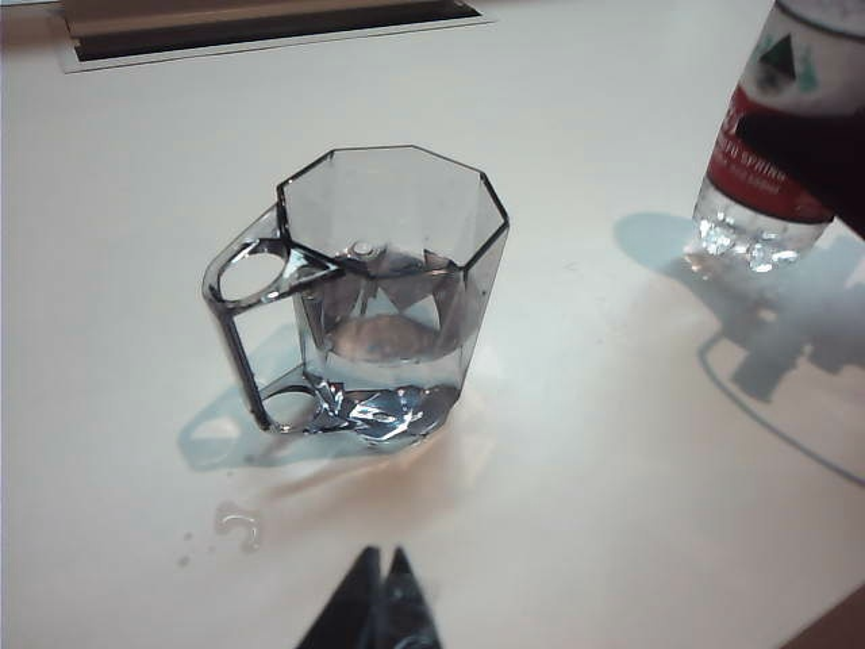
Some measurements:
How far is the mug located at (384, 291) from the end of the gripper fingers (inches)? The fingertips are 4.3 in from the mug located at (384, 291).
